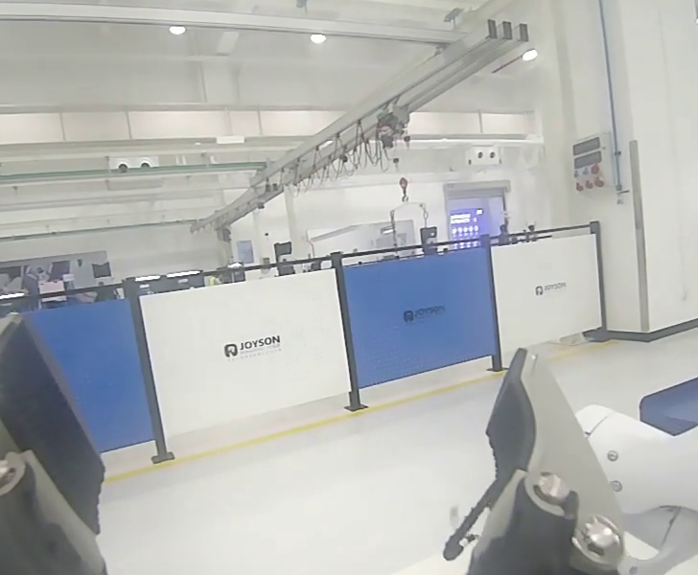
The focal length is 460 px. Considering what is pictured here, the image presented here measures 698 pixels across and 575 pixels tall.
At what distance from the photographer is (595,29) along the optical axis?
4.376m

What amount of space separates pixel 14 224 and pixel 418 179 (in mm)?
4677

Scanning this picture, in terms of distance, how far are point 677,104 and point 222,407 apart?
15.642 feet

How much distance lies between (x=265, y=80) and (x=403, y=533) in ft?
17.496

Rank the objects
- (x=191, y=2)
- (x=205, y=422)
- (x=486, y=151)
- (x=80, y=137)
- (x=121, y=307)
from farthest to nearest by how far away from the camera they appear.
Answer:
(x=486, y=151)
(x=80, y=137)
(x=191, y=2)
(x=205, y=422)
(x=121, y=307)

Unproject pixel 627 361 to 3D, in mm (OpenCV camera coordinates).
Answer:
(2190, 591, 3807)

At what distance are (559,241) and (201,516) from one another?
3.848 meters

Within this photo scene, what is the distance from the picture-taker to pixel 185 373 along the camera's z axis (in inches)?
116.04

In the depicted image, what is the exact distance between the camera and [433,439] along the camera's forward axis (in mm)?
2770

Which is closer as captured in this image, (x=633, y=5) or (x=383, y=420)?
(x=383, y=420)

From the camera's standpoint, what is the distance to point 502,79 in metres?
5.783

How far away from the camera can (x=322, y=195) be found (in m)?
5.613

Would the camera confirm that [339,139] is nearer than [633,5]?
No

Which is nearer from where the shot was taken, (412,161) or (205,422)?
(205,422)

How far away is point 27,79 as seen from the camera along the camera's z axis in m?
4.498

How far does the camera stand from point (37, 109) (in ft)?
14.876

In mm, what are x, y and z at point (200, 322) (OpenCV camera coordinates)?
(-992, 231, 2996)

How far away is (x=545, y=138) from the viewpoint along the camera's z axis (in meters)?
4.962

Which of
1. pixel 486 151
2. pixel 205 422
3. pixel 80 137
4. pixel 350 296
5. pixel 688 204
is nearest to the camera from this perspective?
pixel 205 422

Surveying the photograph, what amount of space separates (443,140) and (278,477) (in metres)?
4.594

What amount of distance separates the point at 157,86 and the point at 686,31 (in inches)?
208.12

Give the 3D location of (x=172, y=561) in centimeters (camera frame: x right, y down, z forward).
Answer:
(-72.7, 113.7, 172.4)

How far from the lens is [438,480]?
226.0 cm
